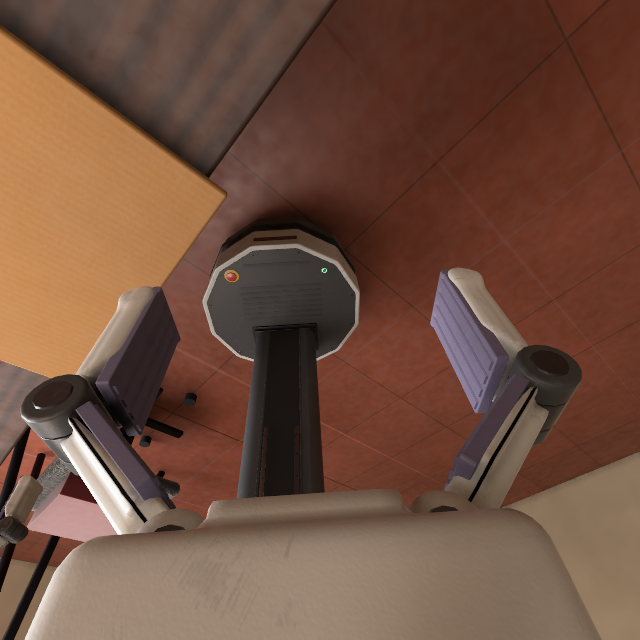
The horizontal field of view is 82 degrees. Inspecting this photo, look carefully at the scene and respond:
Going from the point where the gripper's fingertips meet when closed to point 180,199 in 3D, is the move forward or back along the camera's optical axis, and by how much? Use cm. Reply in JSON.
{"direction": "forward", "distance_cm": 37.8}

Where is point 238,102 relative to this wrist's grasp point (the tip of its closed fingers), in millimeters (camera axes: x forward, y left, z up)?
(329, 97, 268)

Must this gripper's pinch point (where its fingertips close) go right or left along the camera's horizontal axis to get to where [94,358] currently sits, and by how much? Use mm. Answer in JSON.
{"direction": "left", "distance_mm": 55}

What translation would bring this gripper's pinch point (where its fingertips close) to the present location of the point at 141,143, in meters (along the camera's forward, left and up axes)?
(0.331, 0.220, 0.218)

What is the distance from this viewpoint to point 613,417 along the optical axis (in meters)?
2.306

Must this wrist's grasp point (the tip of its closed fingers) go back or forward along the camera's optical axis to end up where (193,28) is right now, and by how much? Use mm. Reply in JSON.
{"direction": "forward", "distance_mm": 281}

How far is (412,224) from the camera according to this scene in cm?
140.6

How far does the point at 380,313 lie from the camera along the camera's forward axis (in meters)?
1.676

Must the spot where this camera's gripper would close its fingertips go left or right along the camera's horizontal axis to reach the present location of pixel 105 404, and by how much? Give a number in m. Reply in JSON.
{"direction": "left", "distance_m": 0.054}

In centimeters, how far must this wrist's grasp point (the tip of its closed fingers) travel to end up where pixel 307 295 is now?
114.5

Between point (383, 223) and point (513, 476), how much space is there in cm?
139.2

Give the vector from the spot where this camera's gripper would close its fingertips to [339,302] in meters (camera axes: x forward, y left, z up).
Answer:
(1.170, -0.075, 0.056)

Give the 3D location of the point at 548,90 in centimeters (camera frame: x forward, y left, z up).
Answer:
(114.4, -70.9, 71.2)

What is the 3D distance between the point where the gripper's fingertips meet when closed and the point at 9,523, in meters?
0.392

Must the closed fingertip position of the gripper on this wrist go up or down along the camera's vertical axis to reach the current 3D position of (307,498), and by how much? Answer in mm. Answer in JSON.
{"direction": "down", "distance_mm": 35}

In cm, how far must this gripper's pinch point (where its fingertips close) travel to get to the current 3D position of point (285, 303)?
116.7

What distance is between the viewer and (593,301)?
5.566ft

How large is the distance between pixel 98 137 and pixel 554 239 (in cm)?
159.2

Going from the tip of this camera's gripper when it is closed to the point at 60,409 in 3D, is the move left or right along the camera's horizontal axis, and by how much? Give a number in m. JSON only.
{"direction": "left", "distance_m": 0.055}

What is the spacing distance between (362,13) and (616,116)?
89.0 cm
